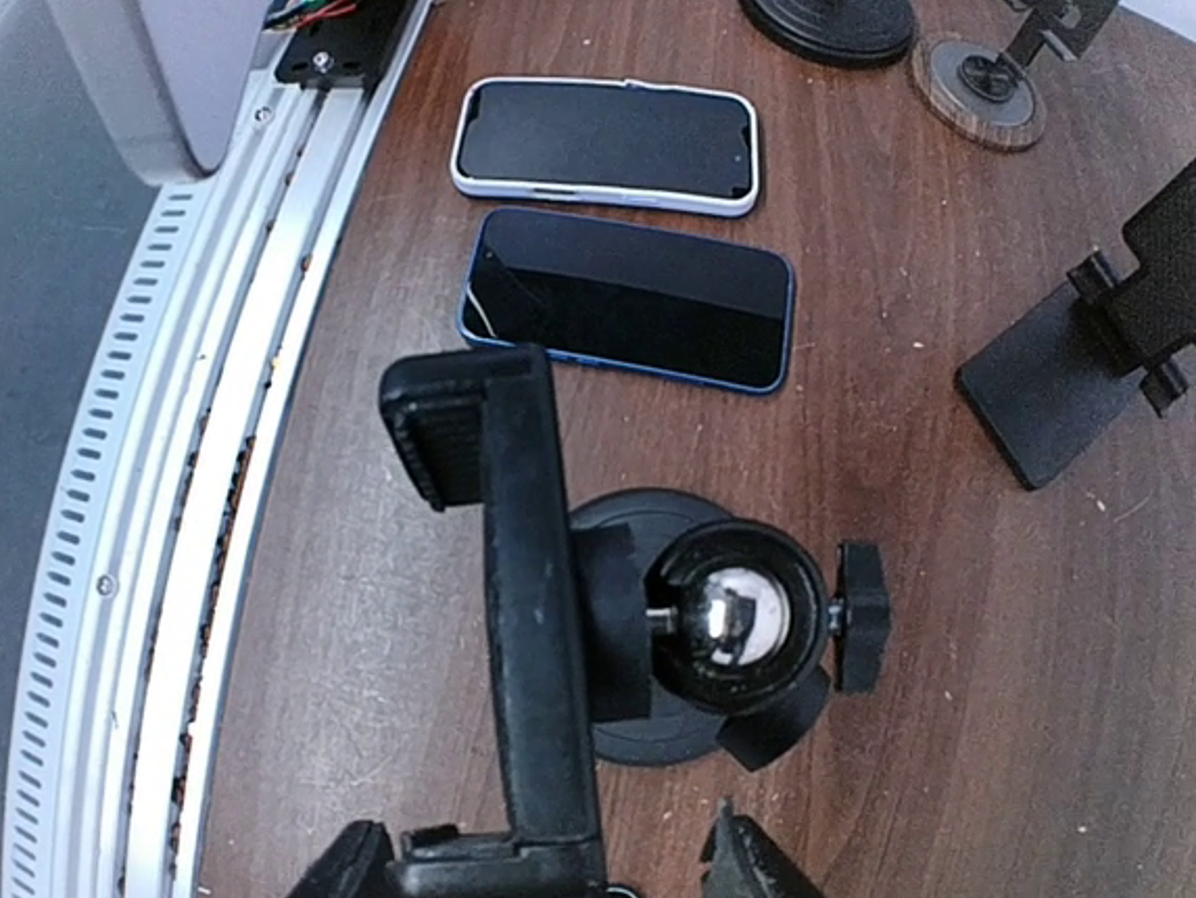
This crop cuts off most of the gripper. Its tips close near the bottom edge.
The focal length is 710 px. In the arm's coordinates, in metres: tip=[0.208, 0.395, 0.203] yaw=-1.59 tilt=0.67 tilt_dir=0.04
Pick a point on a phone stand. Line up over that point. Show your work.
Phone stand: at (979, 88)
Where the gripper would land: (550, 855)
Gap right in the picture ≈ 0.253 m
Gap up in the picture ≈ 0.325 m
Picture right, in the arm's axes = (cos(yaw), sin(yaw)) = (cos(-1.59), sin(-1.59)) = (-0.019, -1.000)
Picture up, in the arm's axes = (-sin(yaw), cos(yaw)) = (1.000, -0.019)
Move = gap right × picture right + gap up × picture up = 0.253 × (-0.019, -1.000) + 0.325 × (1.000, -0.019) = (0.320, -0.259) m
Target = tip + move = (0.208, 0.395) + (0.320, -0.259) = (0.528, 0.136) m
Distance to move = √(0.320² + (-0.259)²) = 0.412 m
Lined up to begin with (within 0.02 m)? 0.412 ≥ 0.02, so no
